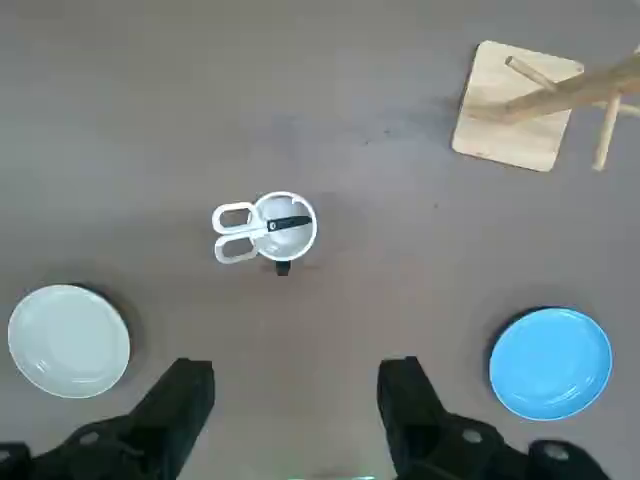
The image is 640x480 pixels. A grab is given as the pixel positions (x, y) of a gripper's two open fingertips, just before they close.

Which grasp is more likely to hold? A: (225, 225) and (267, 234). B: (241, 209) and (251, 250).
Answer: B

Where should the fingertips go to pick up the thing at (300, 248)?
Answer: [[210, 229], [232, 216]]

